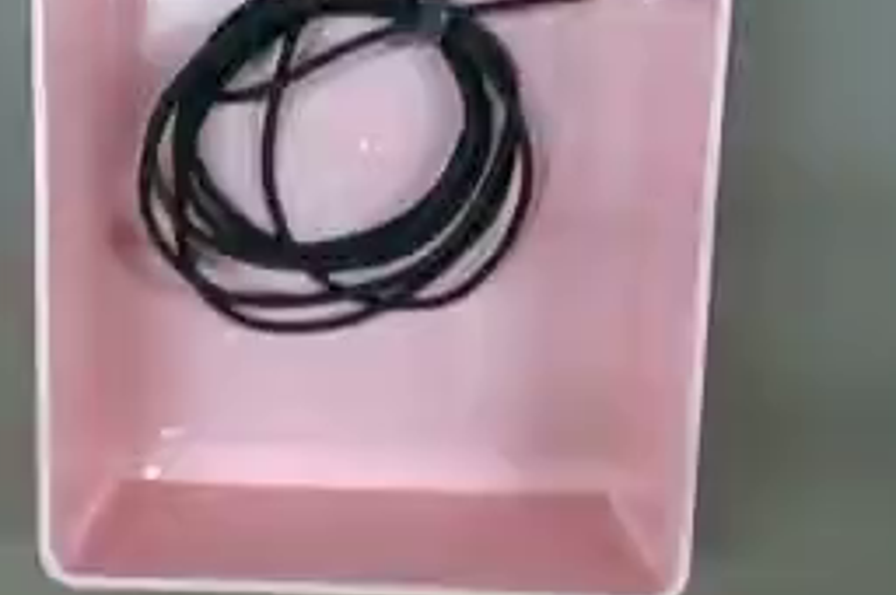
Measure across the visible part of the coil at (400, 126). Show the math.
Physical size: about 14.9 cm
Edge pixels: (214, 33), (533, 193)
Size in pixels = sqrt((533 - 214)^2 + (193 - 33)^2) = 357 px
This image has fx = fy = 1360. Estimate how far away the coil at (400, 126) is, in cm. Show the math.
Distance from the camera = focal length * physical size / size in pixels = 1360 * 14.9 / 357 = 56.8 cm
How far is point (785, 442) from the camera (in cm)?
59.0
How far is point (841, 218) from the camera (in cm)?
57.0
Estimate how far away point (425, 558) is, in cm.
53.9
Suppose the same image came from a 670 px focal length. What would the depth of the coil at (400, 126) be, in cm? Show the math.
Distance from the camera = focal length * physical size / size in pixels = 670 * 14.9 / 357 = 28.0 cm
